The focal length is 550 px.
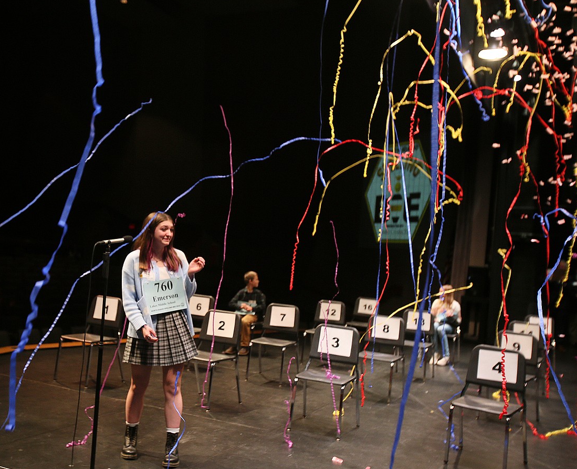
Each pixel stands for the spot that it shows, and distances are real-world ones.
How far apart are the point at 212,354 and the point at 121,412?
804mm

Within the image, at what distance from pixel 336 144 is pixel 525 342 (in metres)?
5.12

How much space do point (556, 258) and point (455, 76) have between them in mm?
3257

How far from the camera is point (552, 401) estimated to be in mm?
5338

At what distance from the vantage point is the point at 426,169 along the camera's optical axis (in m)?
8.67

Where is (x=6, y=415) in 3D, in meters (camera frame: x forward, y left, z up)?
(3.98, 2.02, -1.30)

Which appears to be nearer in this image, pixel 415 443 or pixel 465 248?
pixel 415 443

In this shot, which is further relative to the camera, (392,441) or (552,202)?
(552,202)

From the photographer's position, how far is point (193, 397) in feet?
15.6

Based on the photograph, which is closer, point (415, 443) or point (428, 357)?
point (415, 443)

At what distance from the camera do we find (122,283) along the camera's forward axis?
2.88 metres

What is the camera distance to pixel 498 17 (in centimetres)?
522

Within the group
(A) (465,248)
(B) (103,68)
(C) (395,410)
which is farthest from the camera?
(A) (465,248)

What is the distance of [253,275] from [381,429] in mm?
3098

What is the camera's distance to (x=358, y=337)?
432cm

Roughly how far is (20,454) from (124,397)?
144 cm

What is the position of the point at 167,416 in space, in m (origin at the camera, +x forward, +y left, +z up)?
(3.06, 0.67, -1.00)

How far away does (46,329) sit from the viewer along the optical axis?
22.7 feet

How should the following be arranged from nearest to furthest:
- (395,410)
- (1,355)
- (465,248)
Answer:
(395,410), (1,355), (465,248)

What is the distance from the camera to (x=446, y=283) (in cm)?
909

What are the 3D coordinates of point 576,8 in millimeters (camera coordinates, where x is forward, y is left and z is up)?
(6634, -3455, 2712)

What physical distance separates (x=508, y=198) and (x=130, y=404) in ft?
24.4

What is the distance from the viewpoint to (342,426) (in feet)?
13.5
